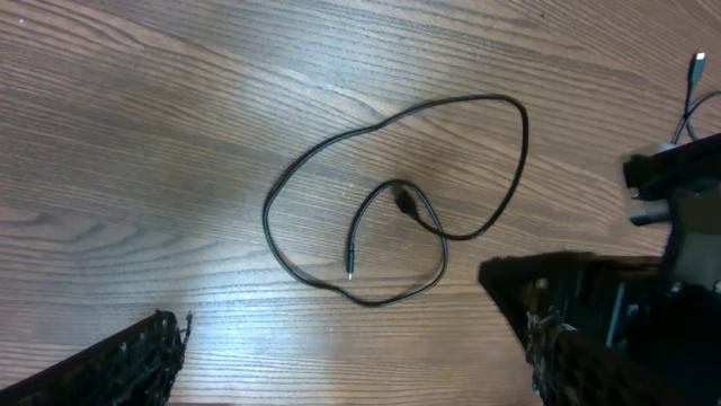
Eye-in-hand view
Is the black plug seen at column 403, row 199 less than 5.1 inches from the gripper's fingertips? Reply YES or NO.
NO.
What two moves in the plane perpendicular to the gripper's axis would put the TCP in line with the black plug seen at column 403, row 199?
Right by 1.7 inches, then down by 3.5 inches.
